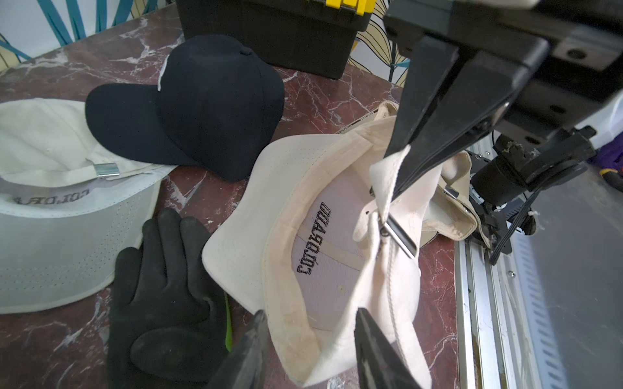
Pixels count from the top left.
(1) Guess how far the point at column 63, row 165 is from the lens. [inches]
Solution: Estimated at 9.3 in.
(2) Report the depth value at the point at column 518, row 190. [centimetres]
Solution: It's about 32.0 cm away.
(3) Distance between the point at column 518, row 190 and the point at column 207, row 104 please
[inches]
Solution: Around 17.1 in, point to point.
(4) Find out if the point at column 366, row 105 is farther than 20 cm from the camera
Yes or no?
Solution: Yes
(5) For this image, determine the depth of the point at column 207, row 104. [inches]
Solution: Roughly 9.4 in.
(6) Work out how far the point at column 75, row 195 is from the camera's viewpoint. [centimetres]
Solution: Roughly 22.7 cm from the viewpoint.
